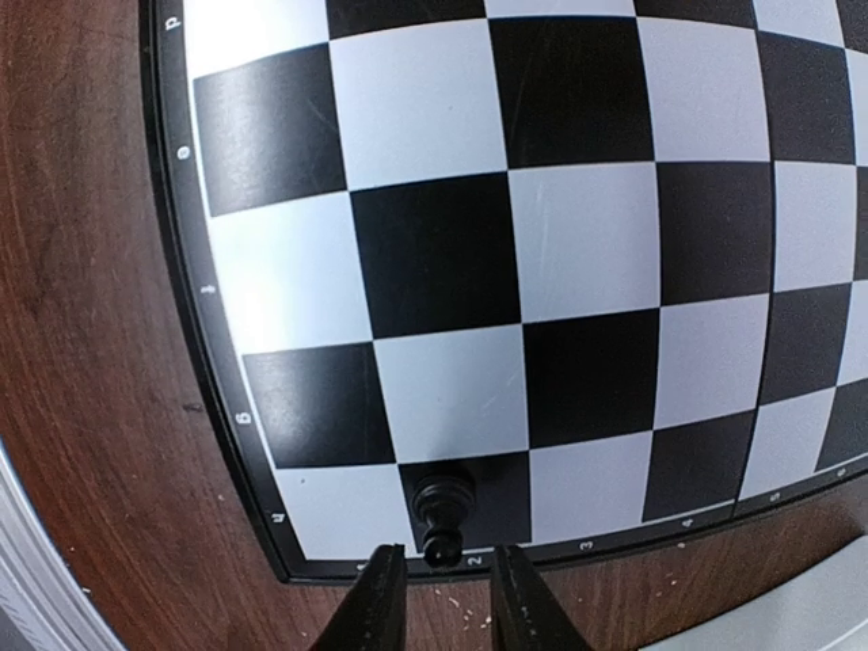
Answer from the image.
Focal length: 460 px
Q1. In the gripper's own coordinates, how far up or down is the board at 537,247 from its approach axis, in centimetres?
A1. up by 6.5 centimetres

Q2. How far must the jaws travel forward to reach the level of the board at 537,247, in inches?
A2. 1.0 inches

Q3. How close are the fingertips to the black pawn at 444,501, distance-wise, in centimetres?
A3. 1.7 centimetres

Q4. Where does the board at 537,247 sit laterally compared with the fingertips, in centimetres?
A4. right by 1.8 centimetres

